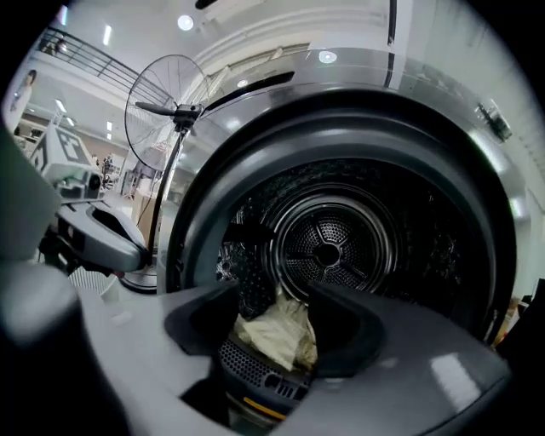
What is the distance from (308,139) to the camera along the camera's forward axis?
0.101 m

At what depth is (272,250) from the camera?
53.9 centimetres

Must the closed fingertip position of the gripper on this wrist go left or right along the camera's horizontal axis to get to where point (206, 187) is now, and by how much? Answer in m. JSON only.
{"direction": "left", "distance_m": 0.070}

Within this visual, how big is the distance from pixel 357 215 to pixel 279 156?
1.582 feet

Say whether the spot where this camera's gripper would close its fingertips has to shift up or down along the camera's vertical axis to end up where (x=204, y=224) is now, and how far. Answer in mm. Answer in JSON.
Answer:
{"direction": "up", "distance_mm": 46}

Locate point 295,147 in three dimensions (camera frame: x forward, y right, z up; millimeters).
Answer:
(106, 22, 64)

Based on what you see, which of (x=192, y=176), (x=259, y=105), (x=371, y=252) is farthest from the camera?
(x=371, y=252)

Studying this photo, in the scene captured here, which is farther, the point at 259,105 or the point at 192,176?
the point at 192,176

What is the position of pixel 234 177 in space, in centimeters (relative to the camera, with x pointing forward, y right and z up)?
(12.9, -3.7, 4.3)

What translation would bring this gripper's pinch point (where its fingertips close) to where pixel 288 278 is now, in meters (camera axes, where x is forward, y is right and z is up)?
(0.423, 0.086, -0.210)

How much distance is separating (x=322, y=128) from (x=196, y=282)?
24.1 cm

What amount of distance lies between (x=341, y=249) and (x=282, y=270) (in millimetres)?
266

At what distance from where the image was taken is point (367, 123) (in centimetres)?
7.9

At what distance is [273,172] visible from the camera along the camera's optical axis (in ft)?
0.385

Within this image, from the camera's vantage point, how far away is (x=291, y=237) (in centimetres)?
54.8

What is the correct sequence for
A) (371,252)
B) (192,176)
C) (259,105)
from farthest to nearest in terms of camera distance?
(371,252), (192,176), (259,105)

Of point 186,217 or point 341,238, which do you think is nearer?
point 186,217

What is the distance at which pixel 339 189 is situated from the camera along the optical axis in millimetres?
462

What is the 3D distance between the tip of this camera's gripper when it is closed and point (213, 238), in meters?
0.088

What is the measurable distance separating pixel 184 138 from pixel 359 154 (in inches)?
36.60

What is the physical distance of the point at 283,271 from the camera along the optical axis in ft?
1.769

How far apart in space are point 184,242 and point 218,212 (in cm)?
7.6

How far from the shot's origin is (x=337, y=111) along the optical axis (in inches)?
3.42

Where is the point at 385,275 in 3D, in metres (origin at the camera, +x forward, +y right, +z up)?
(0.379, 0.451, -0.222)

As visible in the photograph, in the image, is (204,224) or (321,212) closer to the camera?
(204,224)

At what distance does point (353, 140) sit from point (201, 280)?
0.245 meters

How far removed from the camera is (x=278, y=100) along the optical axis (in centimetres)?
10.2
